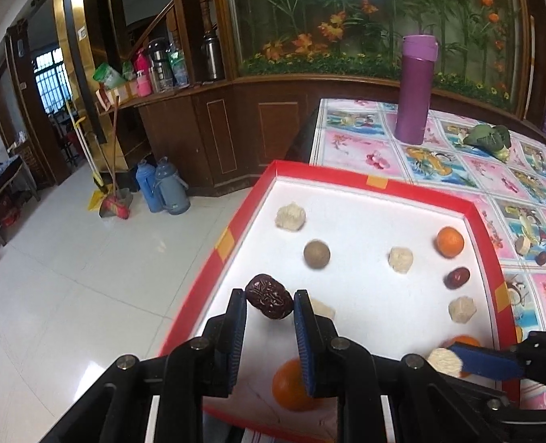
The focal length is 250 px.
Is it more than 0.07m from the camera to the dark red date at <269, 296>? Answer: Yes
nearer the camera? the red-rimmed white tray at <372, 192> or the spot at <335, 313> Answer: spot at <335, 313>
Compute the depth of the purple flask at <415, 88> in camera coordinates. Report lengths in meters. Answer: 0.343
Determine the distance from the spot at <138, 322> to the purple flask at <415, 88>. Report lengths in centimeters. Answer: 131.5
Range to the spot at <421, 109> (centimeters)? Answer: 36.6
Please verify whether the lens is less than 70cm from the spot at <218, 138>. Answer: No
